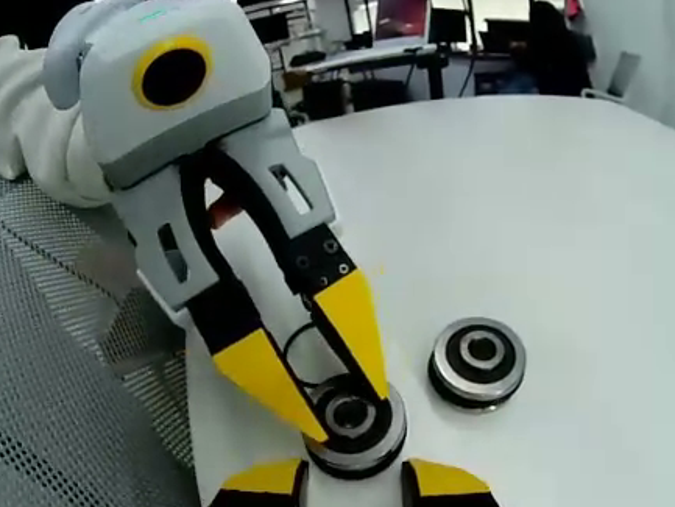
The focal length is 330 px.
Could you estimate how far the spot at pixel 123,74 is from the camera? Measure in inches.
About 3.2 inches
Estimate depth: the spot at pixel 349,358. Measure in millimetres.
About 120 millimetres
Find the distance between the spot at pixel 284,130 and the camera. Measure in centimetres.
About 13.9 centimetres
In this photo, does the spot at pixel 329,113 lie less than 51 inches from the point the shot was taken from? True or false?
False
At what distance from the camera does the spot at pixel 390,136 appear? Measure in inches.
About 17.1 inches
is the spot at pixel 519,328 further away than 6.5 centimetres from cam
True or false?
True
